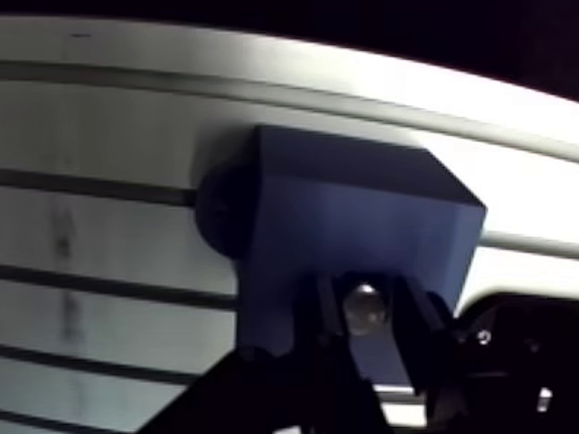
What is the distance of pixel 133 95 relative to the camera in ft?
0.736

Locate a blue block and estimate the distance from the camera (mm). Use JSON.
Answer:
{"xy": [361, 206], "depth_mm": 173}

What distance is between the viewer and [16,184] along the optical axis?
0.238m

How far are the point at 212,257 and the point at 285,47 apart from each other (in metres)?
0.100

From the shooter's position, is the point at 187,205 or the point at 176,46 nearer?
the point at 176,46

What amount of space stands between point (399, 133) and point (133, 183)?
119 millimetres

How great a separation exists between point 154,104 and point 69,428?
0.198 m

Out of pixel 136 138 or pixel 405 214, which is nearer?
pixel 405 214

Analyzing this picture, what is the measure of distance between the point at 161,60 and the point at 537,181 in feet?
0.585

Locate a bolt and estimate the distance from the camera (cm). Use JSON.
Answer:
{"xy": [361, 301], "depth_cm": 17.6}

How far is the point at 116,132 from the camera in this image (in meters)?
0.229

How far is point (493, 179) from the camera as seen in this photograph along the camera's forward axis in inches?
9.74

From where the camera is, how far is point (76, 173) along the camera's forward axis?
0.771 feet

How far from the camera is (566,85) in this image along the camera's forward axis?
9.15 inches

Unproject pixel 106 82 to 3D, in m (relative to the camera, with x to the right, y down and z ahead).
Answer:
(-0.077, -0.058, 0.225)

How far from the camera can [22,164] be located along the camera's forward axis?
9.10 inches

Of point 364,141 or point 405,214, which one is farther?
point 364,141

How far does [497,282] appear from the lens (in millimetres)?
269

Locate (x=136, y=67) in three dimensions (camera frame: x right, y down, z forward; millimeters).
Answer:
(-62, -62, 220)
